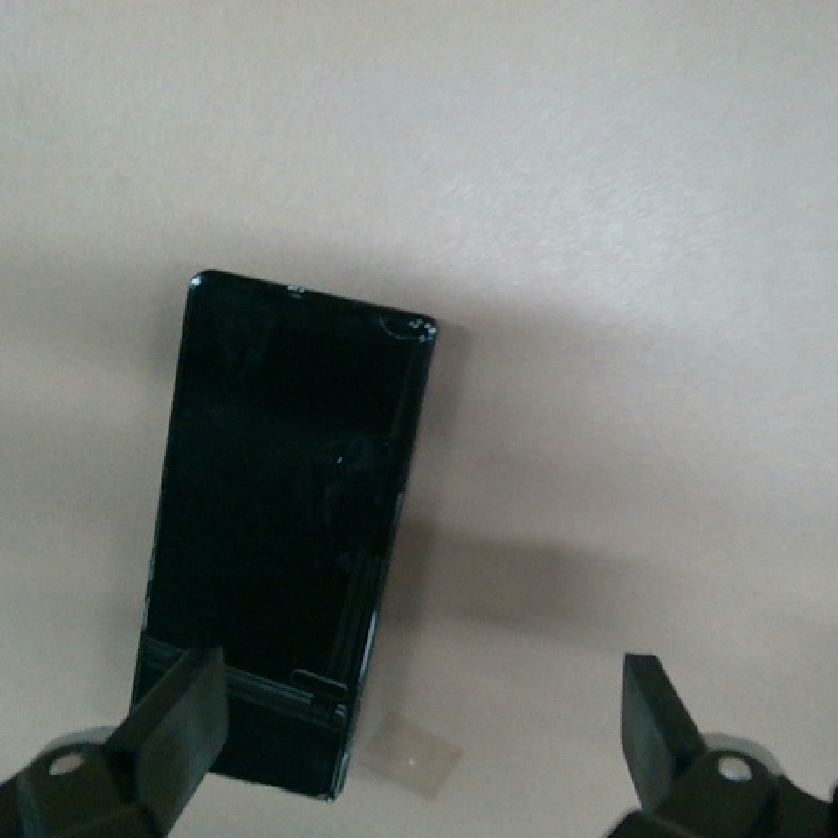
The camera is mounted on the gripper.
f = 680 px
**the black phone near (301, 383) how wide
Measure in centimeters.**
approximately 6.8 cm

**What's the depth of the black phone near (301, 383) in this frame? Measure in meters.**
approximately 0.187 m

